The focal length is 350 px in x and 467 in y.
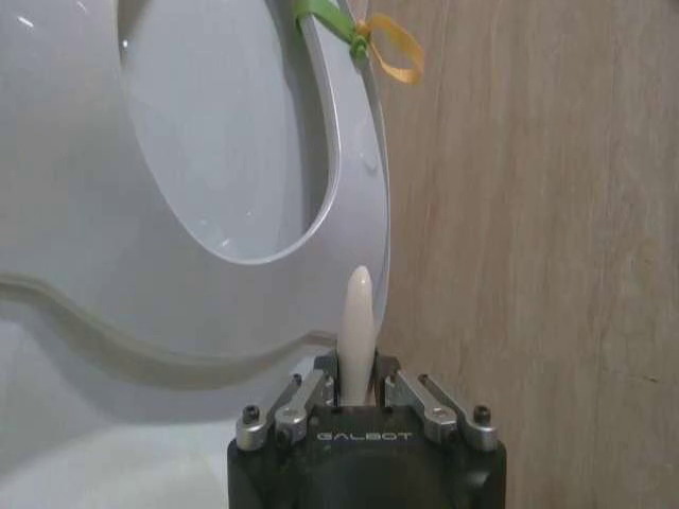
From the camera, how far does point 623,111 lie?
51.9 cm

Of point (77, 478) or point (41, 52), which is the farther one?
point (77, 478)

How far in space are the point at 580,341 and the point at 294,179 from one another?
453 millimetres

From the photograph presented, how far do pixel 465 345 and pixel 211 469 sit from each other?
48.0 centimetres

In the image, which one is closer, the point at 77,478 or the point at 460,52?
the point at 77,478

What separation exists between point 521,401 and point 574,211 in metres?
0.242

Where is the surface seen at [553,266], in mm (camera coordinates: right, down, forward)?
(343, 13, 546)

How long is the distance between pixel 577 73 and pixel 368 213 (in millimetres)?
463

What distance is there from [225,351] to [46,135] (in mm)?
162

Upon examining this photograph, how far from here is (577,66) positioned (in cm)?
57.6

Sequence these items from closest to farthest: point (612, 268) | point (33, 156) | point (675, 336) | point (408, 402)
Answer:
point (408, 402) < point (33, 156) < point (675, 336) < point (612, 268)

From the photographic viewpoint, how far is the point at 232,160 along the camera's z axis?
352 millimetres

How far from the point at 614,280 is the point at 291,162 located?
475 mm

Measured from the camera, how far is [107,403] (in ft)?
0.793

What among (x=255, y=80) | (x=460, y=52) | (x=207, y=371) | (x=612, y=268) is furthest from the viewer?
(x=460, y=52)

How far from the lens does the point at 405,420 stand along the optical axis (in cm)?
13.5

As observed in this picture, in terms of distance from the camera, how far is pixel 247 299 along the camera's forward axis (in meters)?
0.287

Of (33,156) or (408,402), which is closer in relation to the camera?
(408,402)

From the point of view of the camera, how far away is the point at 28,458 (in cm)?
20.5

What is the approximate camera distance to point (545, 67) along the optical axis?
2.009 ft

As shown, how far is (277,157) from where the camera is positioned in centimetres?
39.3

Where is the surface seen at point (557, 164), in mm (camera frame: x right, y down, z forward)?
(364, -114, 569)

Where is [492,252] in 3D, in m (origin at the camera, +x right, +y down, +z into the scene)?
(0.276, -0.004, 0.618)
